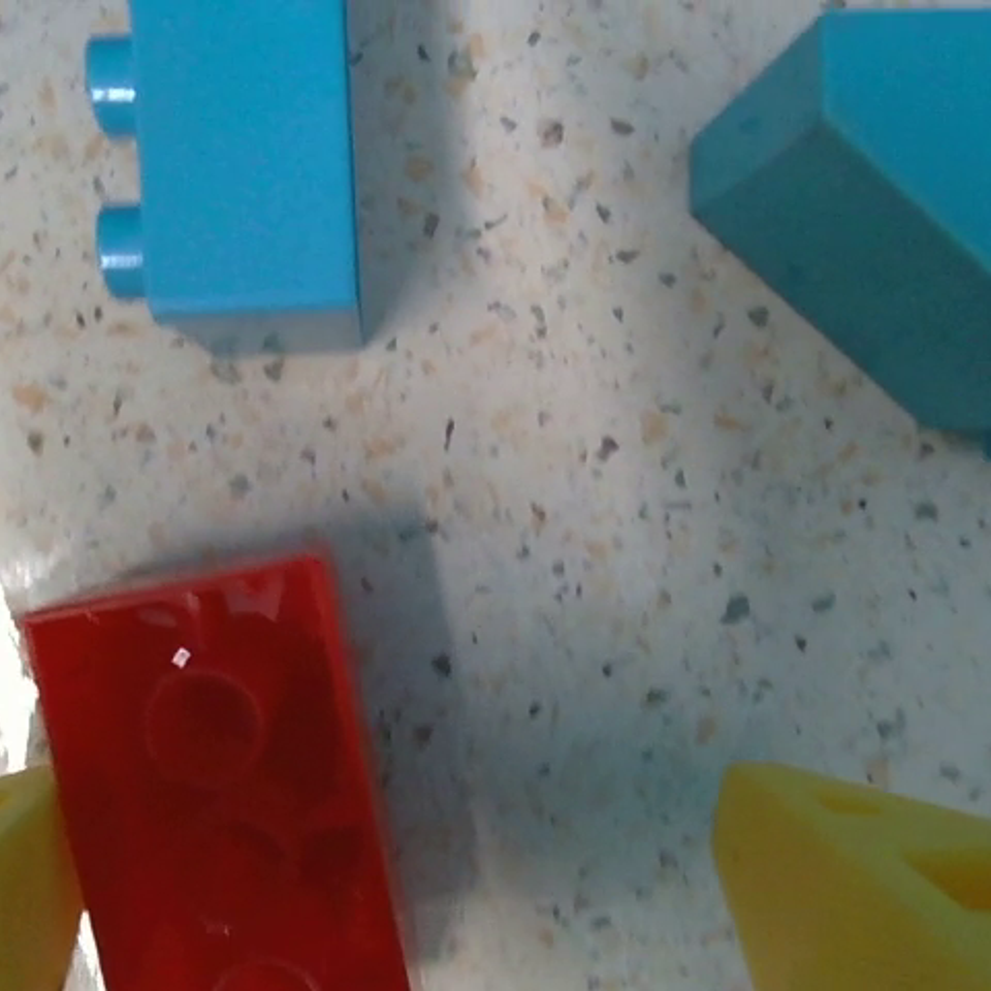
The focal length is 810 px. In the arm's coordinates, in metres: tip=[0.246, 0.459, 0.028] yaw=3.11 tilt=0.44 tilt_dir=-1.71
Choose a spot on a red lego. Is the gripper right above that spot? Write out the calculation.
Red lego: pixel (226, 793)
Where the gripper would land: (403, 804)
Error right in the picture ≈ -0.019 m
Error up in the picture ≈ 0.005 m
Picture right, in the arm's axes = (cos(yaw), sin(yaw)) = (cos(3.11), sin(3.11)) = (-1.000, 0.032)
Picture up, in the arm's axes = (-sin(yaw), cos(yaw)) = (-0.032, -1.000)
Move = error right * picture right + error up * picture up = -0.019 * (-1.000, 0.032) + 0.005 * (-0.032, -1.000) = (0.019, -0.006) m
Target = tip + move = (0.246, 0.459) + (0.019, -0.006) = (0.265, 0.453) m
Length of the move = sqrt(0.019^2 + (-0.006)^2) = 0.01992 m
Lined up (within 0.02 m)? 0.01992 < 0.02, so yes
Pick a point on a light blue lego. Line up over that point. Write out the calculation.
Light blue lego: pixel (246, 168)
Where the gripper would land: (403, 804)
Error right in the picture ≈ -0.015 m
Error up in the picture ≈ 0.066 m
Picture right, in the arm's axes = (cos(yaw), sin(yaw)) = (cos(3.11), sin(3.11)) = (-1.000, 0.032)
Picture up, in the arm's axes = (-sin(yaw), cos(yaw)) = (-0.032, -1.000)
Move = error right * picture right + error up * picture up = -0.015 * (-1.000, 0.032) + 0.066 * (-0.032, -1.000) = (0.013, -0.066) m
Target = tip + move = (0.246, 0.459) + (0.013, -0.066) = (0.259, 0.393) m
Length of the move = sqrt(0.013^2 + (-0.066)^2) = 0.067 m
Lined up before moving (within 0.02 m)? 0.067 >= 0.02, so no
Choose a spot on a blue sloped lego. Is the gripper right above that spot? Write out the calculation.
Blue sloped lego: pixel (884, 230)
Where the gripper would land: (403, 804)
Error right in the picture ≈ 0.047 m
Error up in the picture ≈ 0.062 m
Picture right, in the arm's axes = (cos(yaw), sin(yaw)) = (cos(3.11), sin(3.11)) = (-1.000, 0.032)
Picture up, in the arm's axes = (-sin(yaw), cos(yaw)) = (-0.032, -1.000)
Move = error right * picture right + error up * picture up = 0.047 * (-1.000, 0.032) + 0.062 * (-0.032, -1.000) = (-0.049, -0.060) m
Target = tip + move = (0.246, 0.459) + (-0.049, -0.060) = (0.197, 0.399) m
Length of the move = sqrt((-0.049)^2 + (-0.060)^2) = 0.077 m
Lined up (within 0.02 m)? 0.077 >= 0.02, so no
